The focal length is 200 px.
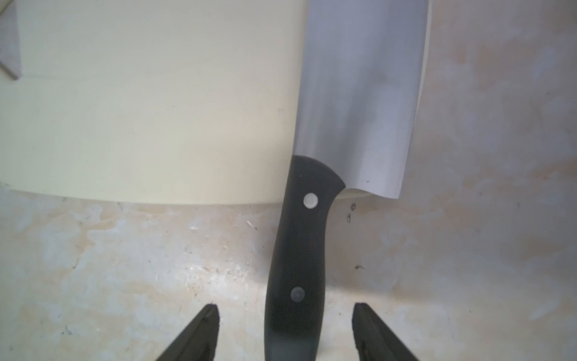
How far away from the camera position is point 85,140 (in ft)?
0.423

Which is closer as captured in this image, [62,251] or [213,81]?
[213,81]

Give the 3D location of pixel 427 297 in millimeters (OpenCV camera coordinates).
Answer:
(86, 62, 123)

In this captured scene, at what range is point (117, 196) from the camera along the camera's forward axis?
132mm

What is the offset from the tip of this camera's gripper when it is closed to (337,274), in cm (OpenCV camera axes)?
(3.1, -0.1, 3.0)

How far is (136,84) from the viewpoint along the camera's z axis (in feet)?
0.402

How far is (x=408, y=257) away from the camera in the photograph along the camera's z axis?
0.397 feet

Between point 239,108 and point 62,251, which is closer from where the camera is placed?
point 239,108

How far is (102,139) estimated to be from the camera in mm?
128

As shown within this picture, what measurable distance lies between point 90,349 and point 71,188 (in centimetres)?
10.9

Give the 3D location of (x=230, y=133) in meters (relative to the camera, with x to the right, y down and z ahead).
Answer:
(-0.033, -0.030, 0.121)

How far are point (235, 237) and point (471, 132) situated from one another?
0.485ft

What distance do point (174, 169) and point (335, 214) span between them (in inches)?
4.06

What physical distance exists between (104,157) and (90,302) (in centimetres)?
9.6

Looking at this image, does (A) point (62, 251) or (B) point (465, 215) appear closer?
(B) point (465, 215)

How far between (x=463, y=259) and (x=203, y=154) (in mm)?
166

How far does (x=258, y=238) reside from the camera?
0.416 ft

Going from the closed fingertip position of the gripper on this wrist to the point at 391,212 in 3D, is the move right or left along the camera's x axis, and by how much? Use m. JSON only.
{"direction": "right", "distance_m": 0.062}

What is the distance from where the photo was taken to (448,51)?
109 mm

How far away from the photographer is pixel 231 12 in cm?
11.5

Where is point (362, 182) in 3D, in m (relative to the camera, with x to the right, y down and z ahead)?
(0.042, -0.003, 0.110)

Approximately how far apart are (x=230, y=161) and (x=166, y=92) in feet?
0.179

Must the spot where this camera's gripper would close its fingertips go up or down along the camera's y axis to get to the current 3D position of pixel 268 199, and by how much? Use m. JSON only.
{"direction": "up", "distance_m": 0.044}

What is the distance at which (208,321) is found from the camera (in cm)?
7.9

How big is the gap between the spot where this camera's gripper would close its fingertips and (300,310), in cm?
0.8
